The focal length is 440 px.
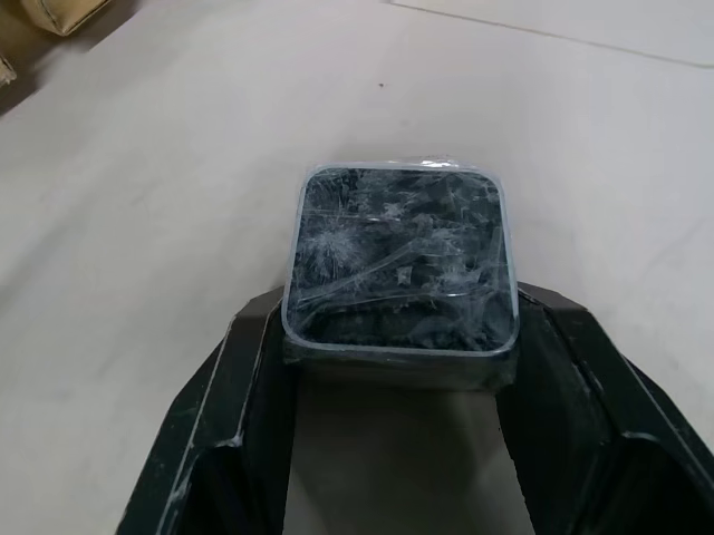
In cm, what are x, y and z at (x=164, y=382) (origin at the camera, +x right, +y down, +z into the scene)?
(-4.1, 2.6, 9.7)

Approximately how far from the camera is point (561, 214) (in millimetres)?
122

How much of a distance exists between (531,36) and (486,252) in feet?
0.428

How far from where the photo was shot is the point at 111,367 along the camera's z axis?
0.327 ft

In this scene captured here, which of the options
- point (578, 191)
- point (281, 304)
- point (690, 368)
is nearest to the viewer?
point (281, 304)

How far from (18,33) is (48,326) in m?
0.099

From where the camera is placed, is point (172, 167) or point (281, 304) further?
point (172, 167)

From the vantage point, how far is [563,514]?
2.50 inches

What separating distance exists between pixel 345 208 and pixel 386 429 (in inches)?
1.74

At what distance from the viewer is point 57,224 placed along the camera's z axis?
0.121 metres

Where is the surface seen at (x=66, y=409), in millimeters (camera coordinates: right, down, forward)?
(-61, 31, 94)

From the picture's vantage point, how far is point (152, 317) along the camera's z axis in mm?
107

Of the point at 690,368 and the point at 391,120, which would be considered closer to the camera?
the point at 690,368

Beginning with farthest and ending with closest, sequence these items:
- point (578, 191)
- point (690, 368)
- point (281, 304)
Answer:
point (578, 191) > point (690, 368) > point (281, 304)

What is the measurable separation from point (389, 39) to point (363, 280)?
0.427ft

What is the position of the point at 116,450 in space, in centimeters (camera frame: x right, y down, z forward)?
(-4.8, 3.8, 9.0)

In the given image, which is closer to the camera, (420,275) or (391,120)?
(420,275)

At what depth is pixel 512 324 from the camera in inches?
2.93

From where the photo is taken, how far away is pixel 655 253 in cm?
11.6

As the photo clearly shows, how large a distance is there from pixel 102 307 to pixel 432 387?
8.1 cm

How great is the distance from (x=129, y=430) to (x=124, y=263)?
4.4 cm

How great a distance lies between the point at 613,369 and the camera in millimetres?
62

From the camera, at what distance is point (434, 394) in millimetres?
89
